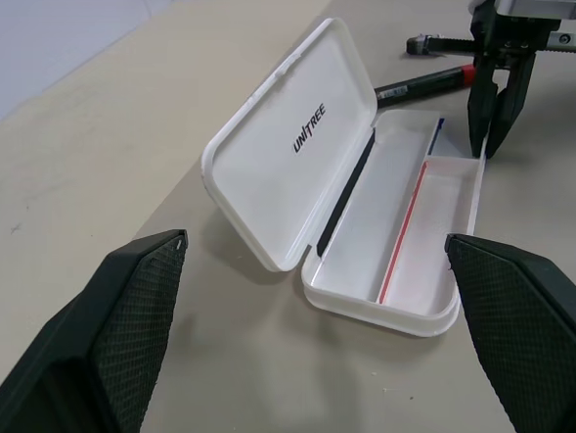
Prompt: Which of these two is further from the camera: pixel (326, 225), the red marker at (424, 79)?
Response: the red marker at (424, 79)

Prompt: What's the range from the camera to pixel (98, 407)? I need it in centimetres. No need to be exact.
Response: 6 centimetres

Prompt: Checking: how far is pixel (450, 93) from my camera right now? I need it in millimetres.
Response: 338 millimetres

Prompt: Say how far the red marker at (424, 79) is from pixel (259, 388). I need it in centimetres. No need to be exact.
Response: 28 centimetres

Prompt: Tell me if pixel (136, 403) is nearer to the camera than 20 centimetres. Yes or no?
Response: yes

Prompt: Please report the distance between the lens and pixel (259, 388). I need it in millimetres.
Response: 190 millimetres

